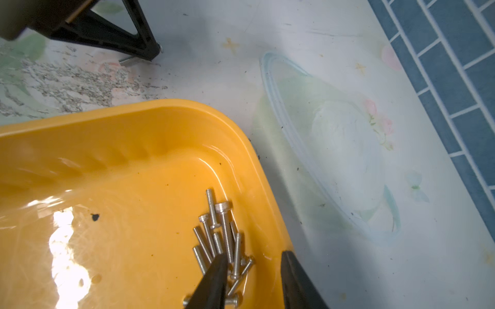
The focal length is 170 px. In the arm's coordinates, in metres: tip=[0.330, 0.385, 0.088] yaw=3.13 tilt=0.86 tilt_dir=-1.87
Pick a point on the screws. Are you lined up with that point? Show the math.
Screws: at (225, 232)
Where the gripper would land, going straight down: (227, 246)
Error right in the image ≈ -0.002 m
Error up in the image ≈ 0.011 m
Image right, in the arm's axes = (cos(yaw), sin(yaw)) = (cos(3.13), sin(3.13)) = (-1.000, 0.012)
Image up, in the arm's axes = (-sin(yaw), cos(yaw)) = (-0.012, -1.000)
Move = error right × image right + error up × image up = -0.002 × (-1.000, 0.012) + 0.011 × (-0.012, -1.000) = (0.002, -0.011) m
New position = tip + move = (0.330, 0.385) + (0.002, -0.011) = (0.332, 0.374) m
Distance to move = √(0.002² + (-0.011)²) = 0.011 m
Lined up (within 0.02 m)? 0.011 < 0.02, so yes
